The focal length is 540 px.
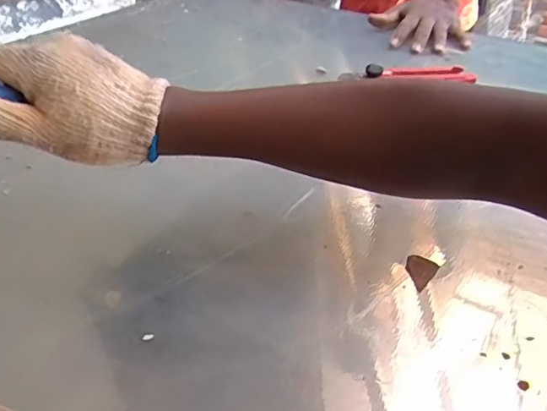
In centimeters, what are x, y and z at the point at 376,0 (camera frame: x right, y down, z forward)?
(21.3, -42.5, 110.4)

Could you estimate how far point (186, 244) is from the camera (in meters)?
0.423

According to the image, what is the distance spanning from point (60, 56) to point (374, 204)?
0.262 m

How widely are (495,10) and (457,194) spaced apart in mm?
2393

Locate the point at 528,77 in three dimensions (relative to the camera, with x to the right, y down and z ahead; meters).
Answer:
(0.334, -0.168, 0.687)

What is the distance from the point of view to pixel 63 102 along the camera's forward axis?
1.154 ft

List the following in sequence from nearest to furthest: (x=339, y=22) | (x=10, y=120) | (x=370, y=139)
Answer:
(x=10, y=120), (x=370, y=139), (x=339, y=22)

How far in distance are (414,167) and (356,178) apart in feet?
0.146

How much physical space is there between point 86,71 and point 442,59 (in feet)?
1.705

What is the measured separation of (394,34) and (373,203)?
387 millimetres

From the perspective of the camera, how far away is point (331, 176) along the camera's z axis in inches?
16.13

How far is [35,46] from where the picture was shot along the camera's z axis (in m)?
0.355

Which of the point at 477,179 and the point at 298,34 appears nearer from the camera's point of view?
the point at 477,179

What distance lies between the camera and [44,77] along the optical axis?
34.9 centimetres

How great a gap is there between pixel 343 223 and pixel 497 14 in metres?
2.417

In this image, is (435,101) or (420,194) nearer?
(435,101)

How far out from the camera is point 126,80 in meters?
0.386

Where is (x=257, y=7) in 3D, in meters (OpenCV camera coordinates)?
(-0.027, -0.351, 0.953)

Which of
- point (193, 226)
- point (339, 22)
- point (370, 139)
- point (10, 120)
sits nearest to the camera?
point (10, 120)

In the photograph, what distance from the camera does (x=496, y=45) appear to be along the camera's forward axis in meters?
0.723

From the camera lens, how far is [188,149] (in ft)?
1.331

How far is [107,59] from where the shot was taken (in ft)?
1.270

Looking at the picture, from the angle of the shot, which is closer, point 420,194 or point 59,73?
point 59,73
